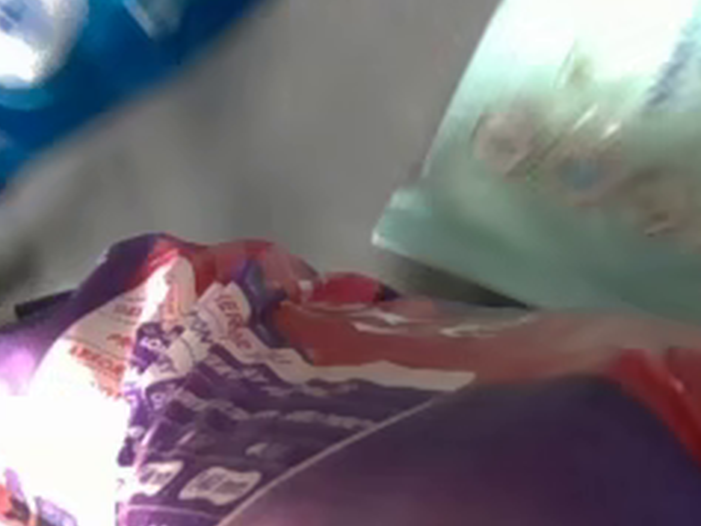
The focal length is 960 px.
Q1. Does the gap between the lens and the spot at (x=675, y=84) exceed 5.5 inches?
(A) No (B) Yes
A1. (B)

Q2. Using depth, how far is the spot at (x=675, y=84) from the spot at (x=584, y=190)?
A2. 1.0 inches.

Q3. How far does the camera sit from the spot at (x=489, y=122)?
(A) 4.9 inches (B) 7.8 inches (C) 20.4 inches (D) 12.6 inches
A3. (B)

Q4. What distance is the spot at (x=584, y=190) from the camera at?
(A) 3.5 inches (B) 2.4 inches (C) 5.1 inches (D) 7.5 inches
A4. (D)

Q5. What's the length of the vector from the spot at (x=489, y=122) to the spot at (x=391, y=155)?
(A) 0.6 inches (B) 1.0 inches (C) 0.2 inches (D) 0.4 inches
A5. (B)

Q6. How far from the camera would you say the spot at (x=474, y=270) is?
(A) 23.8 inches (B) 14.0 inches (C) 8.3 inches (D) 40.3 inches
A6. (C)

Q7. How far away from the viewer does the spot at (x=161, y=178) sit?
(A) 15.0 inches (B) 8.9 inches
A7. (B)

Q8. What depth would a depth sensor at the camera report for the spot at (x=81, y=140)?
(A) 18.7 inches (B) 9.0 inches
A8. (B)

